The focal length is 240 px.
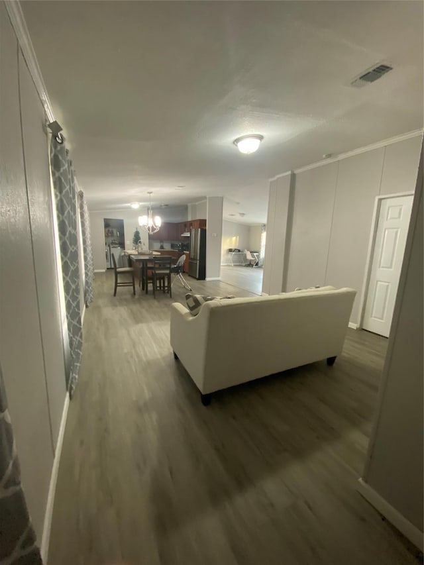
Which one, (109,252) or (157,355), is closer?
(157,355)

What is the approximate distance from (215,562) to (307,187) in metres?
4.64

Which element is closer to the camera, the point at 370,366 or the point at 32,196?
the point at 32,196

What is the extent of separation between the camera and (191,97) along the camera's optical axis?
1845 millimetres

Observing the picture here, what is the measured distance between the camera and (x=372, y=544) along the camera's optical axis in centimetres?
109

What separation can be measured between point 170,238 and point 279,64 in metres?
9.88

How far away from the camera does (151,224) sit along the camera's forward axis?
6715 millimetres

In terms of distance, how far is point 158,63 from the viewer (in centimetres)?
149

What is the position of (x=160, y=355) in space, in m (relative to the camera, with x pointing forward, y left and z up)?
(2.73, 0.59, -0.84)

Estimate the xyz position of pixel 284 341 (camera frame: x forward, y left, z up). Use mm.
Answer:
(2105, -645, -524)

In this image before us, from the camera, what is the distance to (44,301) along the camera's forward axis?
139cm

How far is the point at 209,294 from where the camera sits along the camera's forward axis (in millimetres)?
5547

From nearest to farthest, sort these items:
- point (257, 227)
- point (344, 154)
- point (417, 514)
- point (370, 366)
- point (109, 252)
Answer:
point (417, 514)
point (370, 366)
point (344, 154)
point (109, 252)
point (257, 227)

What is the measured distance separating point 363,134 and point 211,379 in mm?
3200

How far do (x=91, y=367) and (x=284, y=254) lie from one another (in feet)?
12.6

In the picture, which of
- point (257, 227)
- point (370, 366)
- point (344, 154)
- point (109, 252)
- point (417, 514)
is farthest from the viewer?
point (257, 227)

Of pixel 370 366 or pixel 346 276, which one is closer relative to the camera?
pixel 370 366

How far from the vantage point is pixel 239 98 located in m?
1.88

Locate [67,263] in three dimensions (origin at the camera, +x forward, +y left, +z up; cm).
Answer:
(193, 118, 15)

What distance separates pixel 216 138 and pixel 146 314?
284 centimetres

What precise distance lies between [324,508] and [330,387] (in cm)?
112

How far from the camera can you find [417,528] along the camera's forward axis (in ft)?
3.55

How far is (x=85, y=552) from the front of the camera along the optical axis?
104cm
